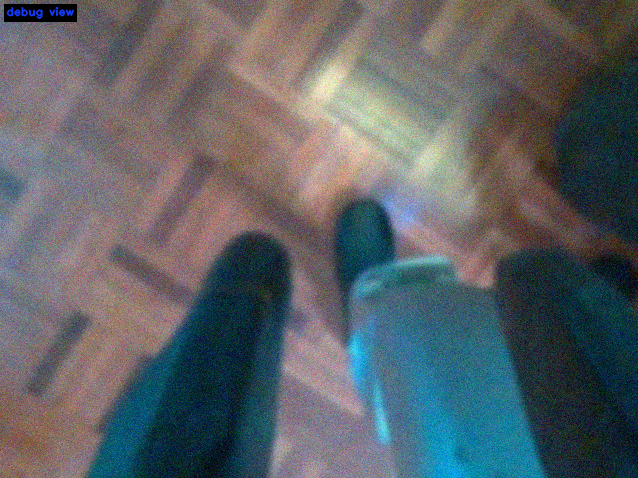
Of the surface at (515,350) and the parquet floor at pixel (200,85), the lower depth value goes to the surface at (515,350).
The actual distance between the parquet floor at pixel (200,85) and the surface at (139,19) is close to 10 cm.
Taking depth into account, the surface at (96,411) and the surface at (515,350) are 71 cm apart.
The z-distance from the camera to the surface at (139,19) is 63 cm.
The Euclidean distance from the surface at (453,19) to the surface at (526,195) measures 23 cm.
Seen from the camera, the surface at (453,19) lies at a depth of 61 cm.
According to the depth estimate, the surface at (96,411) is 69 cm from the camera.
